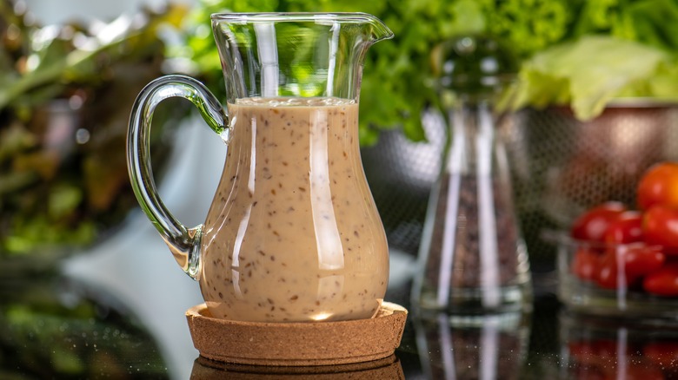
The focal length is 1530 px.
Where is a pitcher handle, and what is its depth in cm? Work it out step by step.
Location: (142, 165)
Endpoints: (170, 75), (184, 271)
Span in the image = √((184 - 170)² + (271 - 75)²) = 196 px
Actual span ≈ 9.5 cm
Depth = focal length × actual span / span in the image = 1530 × 9.5 / 196 = 74.2 cm
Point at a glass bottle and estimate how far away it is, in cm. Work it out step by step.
Location: (472, 193)
Endpoints: (472, 312), (475, 39)
Span in the image = √((475 - 472)² + (312 - 39)²) = 273 px
Actual span ≈ 16.2 cm
Depth = focal length × actual span / span in the image = 1530 × 16.2 / 273 = 90.8 cm
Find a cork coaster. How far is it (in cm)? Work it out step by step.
Location: (297, 338)
Endpoints: (193, 340), (402, 337)
Span in the image = √((402 - 193)² + (340 - 337)²) = 209 px
Actual span ≈ 9.8 cm
Depth = focal length × actual span / span in the image = 1530 × 9.8 / 209 = 71.7 cm
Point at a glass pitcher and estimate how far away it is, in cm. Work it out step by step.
Location: (278, 172)
Endpoints: (275, 13), (283, 320)
Span in the image = √((283 - 275)² + (320 - 13)²) = 307 px
Actual span ≈ 14.4 cm
Depth = focal length × actual span / span in the image = 1530 × 14.4 / 307 = 71.8 cm
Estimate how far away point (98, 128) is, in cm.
107.3
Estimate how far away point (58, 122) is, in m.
1.060
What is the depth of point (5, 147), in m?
1.037
